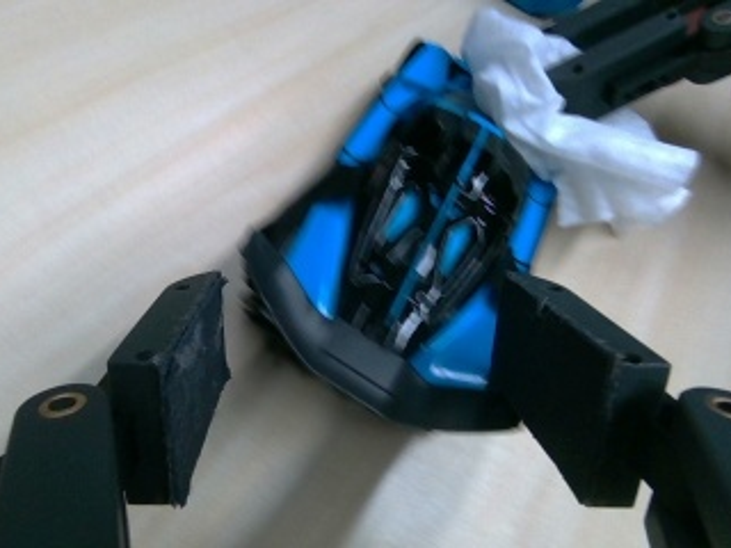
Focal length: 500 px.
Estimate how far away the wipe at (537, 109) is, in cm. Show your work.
Real size ≈ 7.9 cm
Opposite edges: (464, 45), (661, 218)
Size in the image = √((661 - 464)² + (218 - 45)²) = 262 px
Distance from the camera = focal length × real size / size in the image = 500 × 7.9 / 262 = 15.1 cm
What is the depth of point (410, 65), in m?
0.158
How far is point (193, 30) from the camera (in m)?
0.177
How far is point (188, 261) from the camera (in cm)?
13.4
